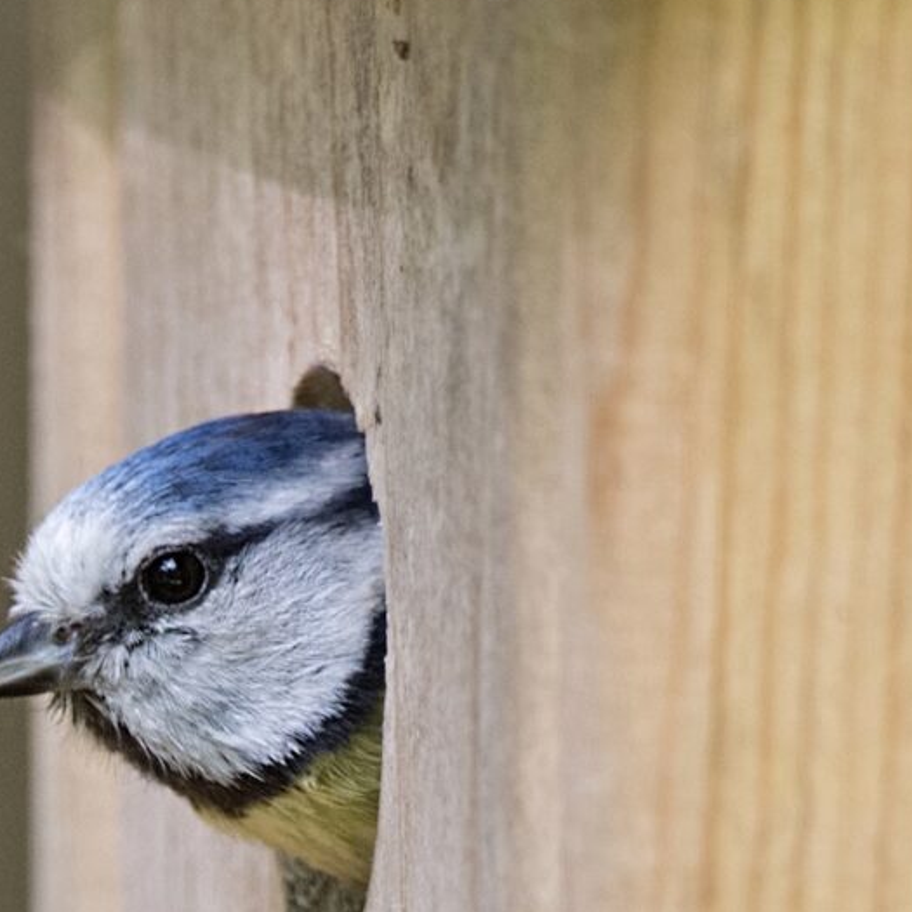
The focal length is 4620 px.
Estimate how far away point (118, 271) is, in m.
0.254
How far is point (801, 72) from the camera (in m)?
0.159
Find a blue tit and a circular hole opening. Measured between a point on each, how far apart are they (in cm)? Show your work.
Blue tit: pixel (219, 626), depth ≈ 23.0 cm
Circular hole opening: pixel (310, 885), depth ≈ 21.4 cm
Offset across the image ≈ 1.4 cm
Depth offset = 23.0 - 21.4 = 1.6 cm
Straight-line distance = sqrt(offset across the image^2 + depth offset^2) = sqrt(1.4^2 + 1.6^2) = 2.1 cm
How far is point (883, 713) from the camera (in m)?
0.160
